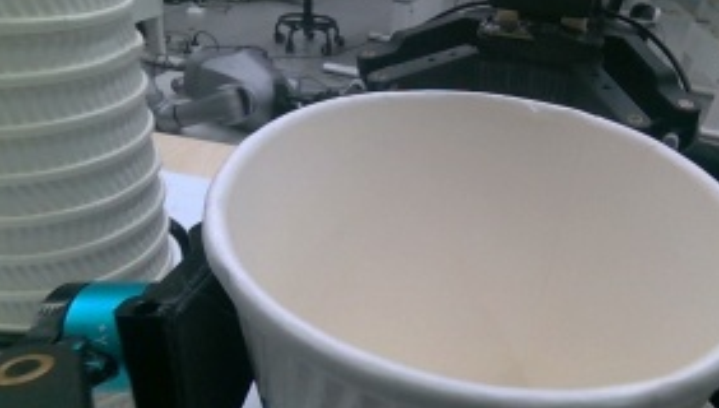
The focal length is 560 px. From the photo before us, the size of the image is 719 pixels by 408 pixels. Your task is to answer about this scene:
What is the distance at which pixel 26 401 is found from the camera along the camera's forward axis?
0.061 meters

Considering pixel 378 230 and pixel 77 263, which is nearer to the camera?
pixel 378 230

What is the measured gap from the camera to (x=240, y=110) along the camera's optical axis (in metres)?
2.033

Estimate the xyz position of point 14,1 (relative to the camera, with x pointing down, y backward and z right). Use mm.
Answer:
(-53, -159, -91)

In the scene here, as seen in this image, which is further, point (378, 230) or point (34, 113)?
point (34, 113)

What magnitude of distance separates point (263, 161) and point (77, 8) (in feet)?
0.392

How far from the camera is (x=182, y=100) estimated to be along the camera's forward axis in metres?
2.137

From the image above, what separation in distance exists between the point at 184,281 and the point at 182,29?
3347mm

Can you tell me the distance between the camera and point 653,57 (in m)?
0.189

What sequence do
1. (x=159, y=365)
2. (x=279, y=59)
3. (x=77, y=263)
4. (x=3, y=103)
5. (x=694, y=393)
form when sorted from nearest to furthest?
(x=694, y=393) < (x=159, y=365) < (x=3, y=103) < (x=77, y=263) < (x=279, y=59)

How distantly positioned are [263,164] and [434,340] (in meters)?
0.058

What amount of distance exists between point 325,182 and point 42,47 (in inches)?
4.63

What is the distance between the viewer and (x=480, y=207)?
9.9 cm

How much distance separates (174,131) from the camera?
2058mm

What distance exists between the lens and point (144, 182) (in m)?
0.208

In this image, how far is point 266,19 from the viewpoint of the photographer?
3559mm

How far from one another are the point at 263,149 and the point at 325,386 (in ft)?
0.123

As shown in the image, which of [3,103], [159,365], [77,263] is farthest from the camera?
[77,263]

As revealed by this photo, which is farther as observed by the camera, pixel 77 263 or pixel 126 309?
pixel 77 263

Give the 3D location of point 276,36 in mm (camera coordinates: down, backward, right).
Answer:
(-925, -3194, -449)

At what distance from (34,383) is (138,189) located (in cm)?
14.9

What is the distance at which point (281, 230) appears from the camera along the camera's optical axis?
0.088m

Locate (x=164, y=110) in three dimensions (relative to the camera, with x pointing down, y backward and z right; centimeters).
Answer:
(-32.5, -204.6, -67.9)
